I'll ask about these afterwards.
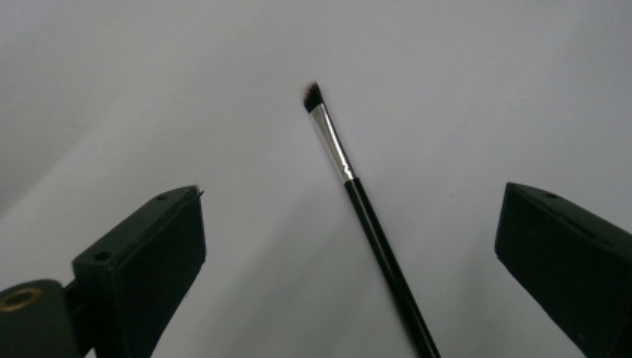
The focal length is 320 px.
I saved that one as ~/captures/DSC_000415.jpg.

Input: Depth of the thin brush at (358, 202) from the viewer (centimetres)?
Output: The thin brush at (358, 202) appears at a camera distance of 14.2 cm.
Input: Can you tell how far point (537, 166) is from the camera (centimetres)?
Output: In this image, the depth of point (537, 166) is roughly 14.4 cm.
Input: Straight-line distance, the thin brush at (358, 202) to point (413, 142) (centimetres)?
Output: The distance of the thin brush at (358, 202) from point (413, 142) is about 3.9 cm.
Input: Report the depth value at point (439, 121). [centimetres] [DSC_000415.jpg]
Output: The distance between the lens and point (439, 121) is 15.4 cm.
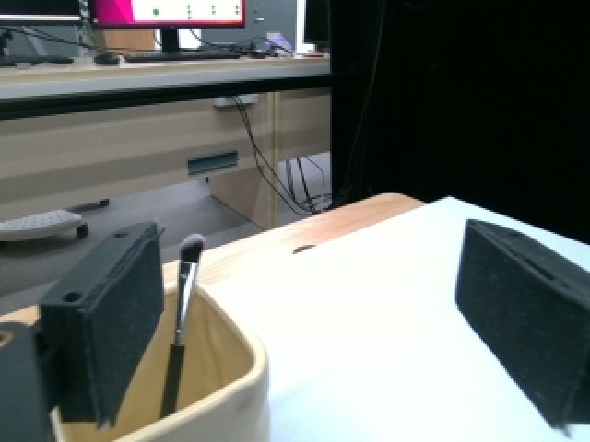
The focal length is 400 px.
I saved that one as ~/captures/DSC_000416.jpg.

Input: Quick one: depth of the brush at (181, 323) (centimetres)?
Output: Looking through the camera, the brush at (181, 323) is about 18.6 cm away.
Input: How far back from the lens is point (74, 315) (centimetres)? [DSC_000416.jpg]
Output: The z-distance from the camera to point (74, 315) is 6.1 cm.
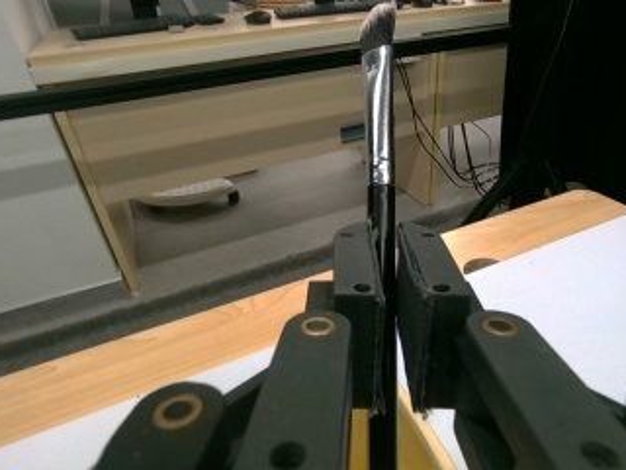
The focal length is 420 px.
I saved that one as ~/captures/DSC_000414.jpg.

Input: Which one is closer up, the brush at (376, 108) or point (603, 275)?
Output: Between the brush at (376, 108) and point (603, 275), the one that comes first in depth is the brush at (376, 108).
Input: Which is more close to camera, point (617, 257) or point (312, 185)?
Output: Of point (617, 257) and point (312, 185), the camera is closer to point (617, 257).
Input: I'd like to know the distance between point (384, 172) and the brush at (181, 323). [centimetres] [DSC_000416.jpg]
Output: The straight-line distance between point (384, 172) and the brush at (181, 323) is 149.9 cm.
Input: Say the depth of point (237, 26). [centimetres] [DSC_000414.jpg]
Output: The distance from the camera to point (237, 26) comes out to 126.8 cm.
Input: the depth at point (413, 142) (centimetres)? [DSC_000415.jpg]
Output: Looking through the camera, point (413, 142) is about 15.1 cm away.
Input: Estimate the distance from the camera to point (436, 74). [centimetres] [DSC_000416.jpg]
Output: The camera sees point (436, 74) at a depth of 147.8 cm.
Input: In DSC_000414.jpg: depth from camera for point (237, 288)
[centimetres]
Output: The estimated depth of point (237, 288) from the camera is 144.4 cm.
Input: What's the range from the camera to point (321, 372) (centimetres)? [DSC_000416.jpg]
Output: The estimated depth of point (321, 372) from the camera is 29.3 cm.
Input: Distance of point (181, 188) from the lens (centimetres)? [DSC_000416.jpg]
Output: Relative to the camera, point (181, 188) sits at a depth of 233.5 cm.
